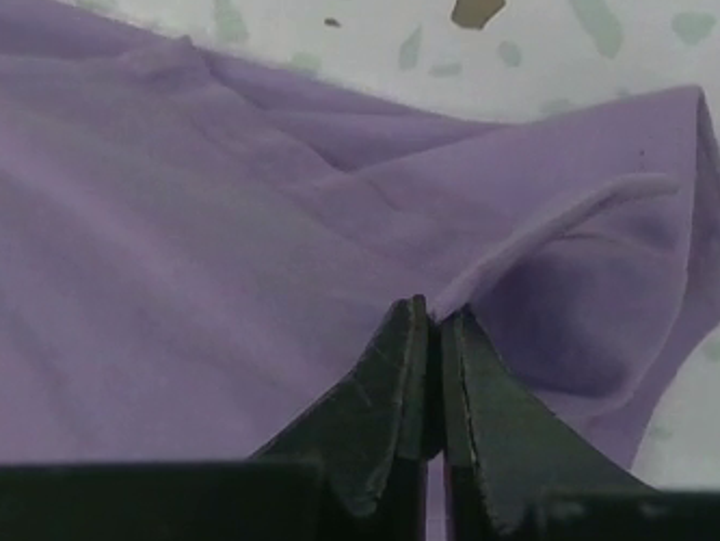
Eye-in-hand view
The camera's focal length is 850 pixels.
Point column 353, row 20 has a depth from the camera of 28.5cm.
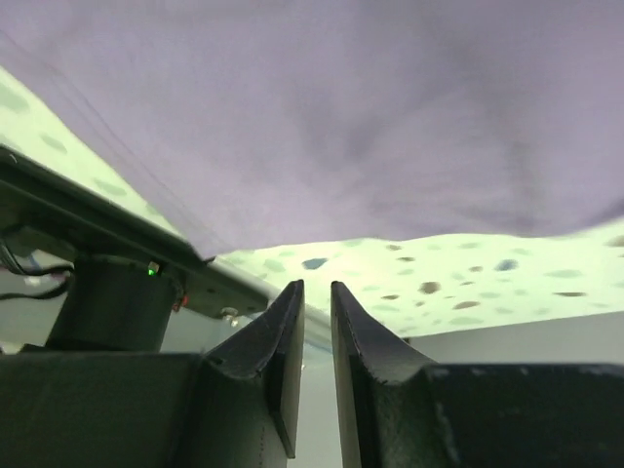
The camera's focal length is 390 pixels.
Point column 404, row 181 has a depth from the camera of 17.2cm.
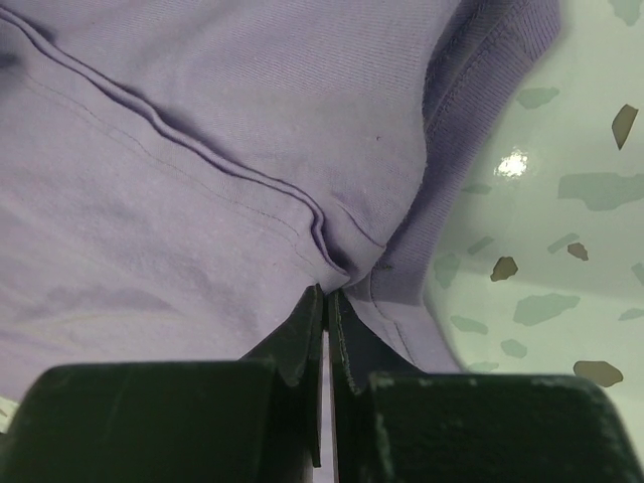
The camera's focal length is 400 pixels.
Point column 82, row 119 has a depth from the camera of 16.8cm.
